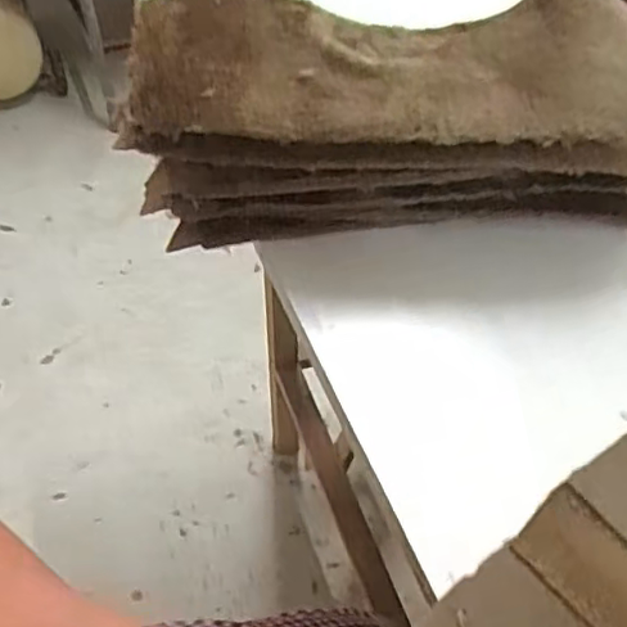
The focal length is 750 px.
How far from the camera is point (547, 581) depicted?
0.159 m

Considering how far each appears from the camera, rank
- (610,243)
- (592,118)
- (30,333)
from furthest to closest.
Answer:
(30,333), (610,243), (592,118)

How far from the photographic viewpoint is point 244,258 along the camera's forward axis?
1525mm

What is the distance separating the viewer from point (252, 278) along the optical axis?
1543mm

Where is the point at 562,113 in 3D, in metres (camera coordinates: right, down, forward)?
(0.157, -0.126, 0.463)

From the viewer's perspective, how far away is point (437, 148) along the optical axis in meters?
0.458

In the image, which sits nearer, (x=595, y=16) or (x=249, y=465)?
(x=595, y=16)

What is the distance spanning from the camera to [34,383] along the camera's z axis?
1372 mm

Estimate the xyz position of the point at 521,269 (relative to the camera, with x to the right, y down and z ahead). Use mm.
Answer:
(158, -34, 561)

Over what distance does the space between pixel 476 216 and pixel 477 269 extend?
50mm

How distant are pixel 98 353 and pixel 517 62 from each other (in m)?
1.090

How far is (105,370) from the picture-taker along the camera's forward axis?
1.388 meters

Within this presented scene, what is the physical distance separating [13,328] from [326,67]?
1.126 m

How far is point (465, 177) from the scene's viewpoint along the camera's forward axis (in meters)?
0.488

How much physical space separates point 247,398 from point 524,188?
89.7cm

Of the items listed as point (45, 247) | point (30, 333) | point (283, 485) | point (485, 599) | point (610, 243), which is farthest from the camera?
point (45, 247)

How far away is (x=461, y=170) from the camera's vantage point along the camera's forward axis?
18.80 inches

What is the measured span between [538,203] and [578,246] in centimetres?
5.3

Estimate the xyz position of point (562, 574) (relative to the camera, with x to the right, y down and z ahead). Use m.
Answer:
(0.054, 0.057, 0.158)

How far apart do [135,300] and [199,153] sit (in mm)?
1049

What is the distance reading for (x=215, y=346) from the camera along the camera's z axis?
140.6 cm

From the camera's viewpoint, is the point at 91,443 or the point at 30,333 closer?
the point at 91,443

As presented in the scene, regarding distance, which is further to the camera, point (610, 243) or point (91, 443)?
point (91, 443)
